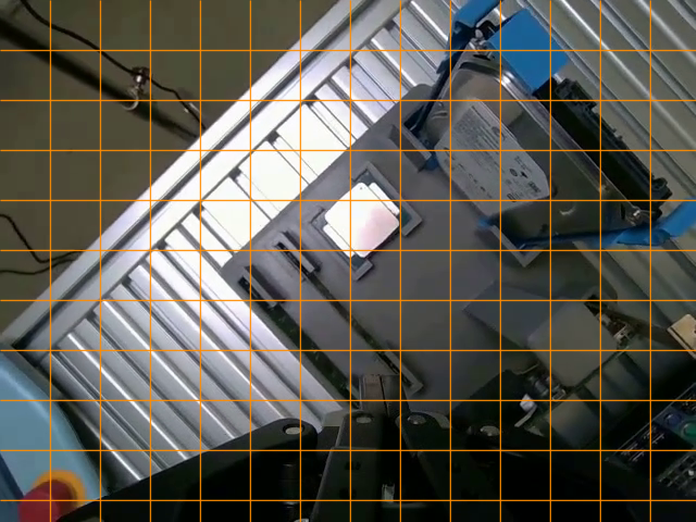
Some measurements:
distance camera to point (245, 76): 116.8 centimetres
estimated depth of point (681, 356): 31.5 centimetres
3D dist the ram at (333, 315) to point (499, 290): 11.9 centimetres
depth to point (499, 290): 28.5 centimetres
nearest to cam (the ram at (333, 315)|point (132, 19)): The ram at (333, 315)
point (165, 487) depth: 7.9 centimetres
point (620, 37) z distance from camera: 31.1 centimetres
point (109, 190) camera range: 122.0 centimetres
